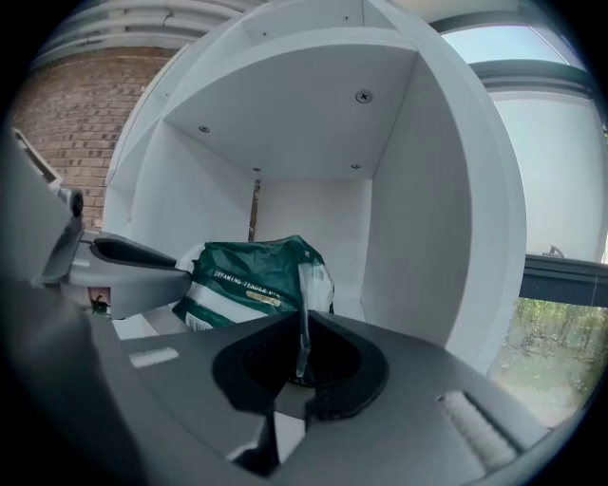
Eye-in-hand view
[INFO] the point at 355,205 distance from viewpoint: 255 mm
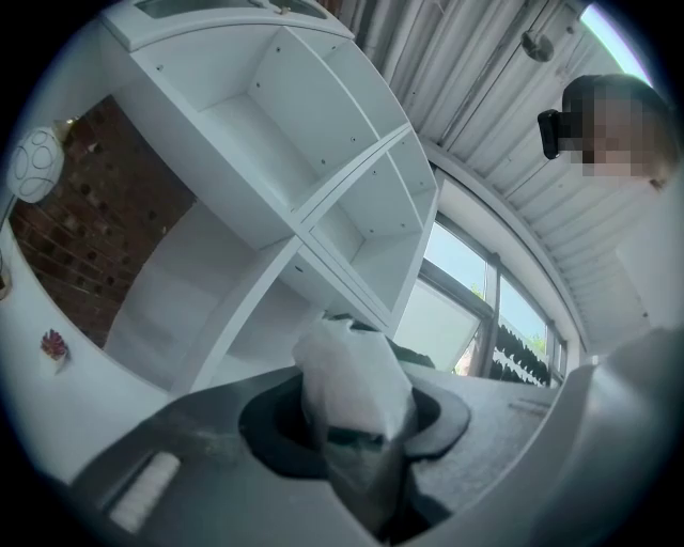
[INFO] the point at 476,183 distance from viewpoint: 1018 mm
